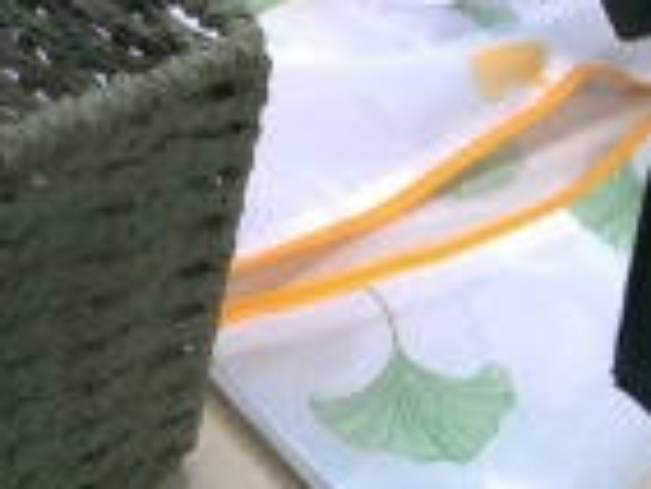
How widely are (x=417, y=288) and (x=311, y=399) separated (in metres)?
0.060

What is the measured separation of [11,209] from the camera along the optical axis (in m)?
0.146

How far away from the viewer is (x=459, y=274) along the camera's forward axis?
32.8 cm

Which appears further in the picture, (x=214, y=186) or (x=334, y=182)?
(x=334, y=182)

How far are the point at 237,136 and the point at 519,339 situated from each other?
0.154 m

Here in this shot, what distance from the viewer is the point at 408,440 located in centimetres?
27.4

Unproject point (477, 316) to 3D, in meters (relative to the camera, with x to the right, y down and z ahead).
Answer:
(0.042, 0.020, 0.316)

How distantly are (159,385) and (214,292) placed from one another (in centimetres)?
2.5

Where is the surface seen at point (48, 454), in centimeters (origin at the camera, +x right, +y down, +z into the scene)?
(-5.5, 4.2, 19.9)

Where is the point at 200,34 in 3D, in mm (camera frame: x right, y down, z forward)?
(-22, -38, 180)

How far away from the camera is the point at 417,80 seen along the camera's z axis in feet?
1.345

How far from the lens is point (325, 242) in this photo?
12.67 inches

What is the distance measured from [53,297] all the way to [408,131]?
9.06 inches

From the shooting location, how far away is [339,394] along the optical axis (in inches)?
10.92

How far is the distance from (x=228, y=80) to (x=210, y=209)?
0.030 metres

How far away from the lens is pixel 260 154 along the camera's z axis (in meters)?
0.350

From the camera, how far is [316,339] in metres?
0.289

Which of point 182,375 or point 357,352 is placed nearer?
point 182,375

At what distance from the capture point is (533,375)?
0.996 ft

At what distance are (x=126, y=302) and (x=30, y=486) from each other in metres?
0.045
